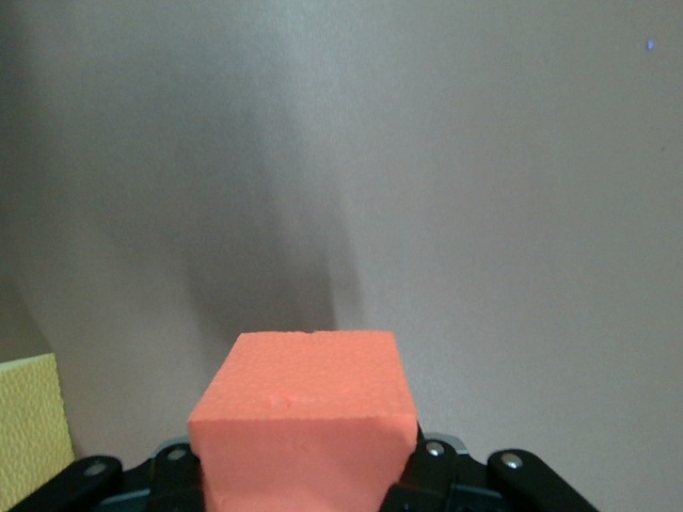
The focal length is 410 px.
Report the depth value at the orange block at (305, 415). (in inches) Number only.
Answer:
4.7
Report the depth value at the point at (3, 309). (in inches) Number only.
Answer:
8.6
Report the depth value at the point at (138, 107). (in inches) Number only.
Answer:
9.0
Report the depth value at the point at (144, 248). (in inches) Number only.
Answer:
8.9
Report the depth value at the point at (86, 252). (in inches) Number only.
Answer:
8.8
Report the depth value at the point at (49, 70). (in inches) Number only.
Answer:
8.8
